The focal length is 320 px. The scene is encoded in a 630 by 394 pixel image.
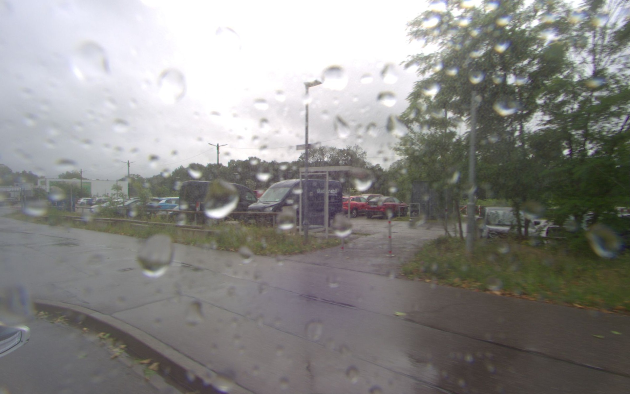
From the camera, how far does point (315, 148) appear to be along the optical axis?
9535 millimetres

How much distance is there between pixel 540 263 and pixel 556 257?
84 centimetres

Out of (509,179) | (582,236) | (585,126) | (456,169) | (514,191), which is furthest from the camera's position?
(456,169)

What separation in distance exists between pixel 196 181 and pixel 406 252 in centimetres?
1251

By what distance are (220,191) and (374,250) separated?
11460 mm

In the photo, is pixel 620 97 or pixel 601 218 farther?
pixel 601 218

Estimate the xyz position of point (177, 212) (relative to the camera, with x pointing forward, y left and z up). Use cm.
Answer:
(1558, 668, -45)

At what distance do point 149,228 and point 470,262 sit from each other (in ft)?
32.9

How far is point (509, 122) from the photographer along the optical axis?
931 centimetres

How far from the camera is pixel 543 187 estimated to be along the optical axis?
8.22 metres

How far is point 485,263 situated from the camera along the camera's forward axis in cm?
596

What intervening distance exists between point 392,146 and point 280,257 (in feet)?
22.2

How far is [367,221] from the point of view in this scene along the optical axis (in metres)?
21.2

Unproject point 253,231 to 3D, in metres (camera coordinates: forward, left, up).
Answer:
(9.14, 1.77, -0.79)

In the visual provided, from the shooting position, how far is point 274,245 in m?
8.47

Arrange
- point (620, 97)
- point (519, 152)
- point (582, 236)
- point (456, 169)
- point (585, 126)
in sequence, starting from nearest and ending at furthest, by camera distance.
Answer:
point (620, 97) < point (585, 126) < point (582, 236) < point (519, 152) < point (456, 169)

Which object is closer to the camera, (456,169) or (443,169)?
(456,169)

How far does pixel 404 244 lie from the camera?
10308mm

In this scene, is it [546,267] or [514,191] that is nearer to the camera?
[546,267]

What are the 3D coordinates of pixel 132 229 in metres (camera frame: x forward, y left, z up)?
(13.16, 7.46, -1.02)

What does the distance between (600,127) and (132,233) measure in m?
14.4

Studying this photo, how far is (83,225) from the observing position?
16.6 m

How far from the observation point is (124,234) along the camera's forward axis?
12420 mm
